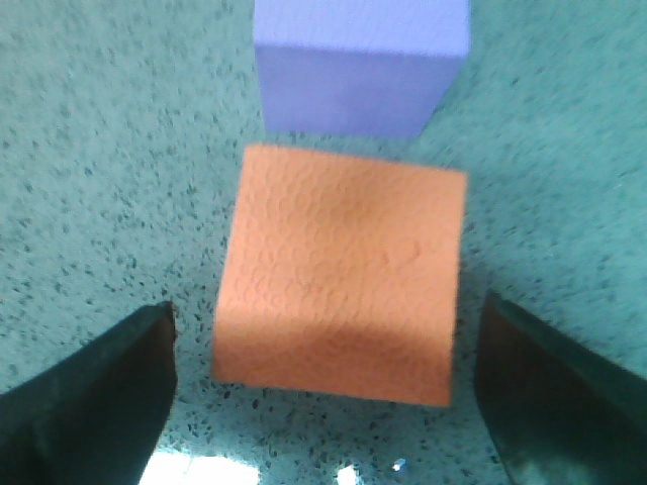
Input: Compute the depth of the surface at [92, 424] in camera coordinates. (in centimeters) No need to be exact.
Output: Depth: 7 cm.
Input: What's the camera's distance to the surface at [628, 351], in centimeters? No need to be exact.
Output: Depth: 19 cm.
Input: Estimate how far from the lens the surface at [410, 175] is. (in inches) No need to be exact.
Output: I'd estimate 5 in.
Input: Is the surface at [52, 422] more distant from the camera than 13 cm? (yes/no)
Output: No.
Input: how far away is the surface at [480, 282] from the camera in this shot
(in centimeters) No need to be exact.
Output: Roughly 19 cm from the viewpoint.
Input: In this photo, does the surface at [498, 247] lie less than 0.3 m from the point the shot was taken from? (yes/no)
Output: Yes.
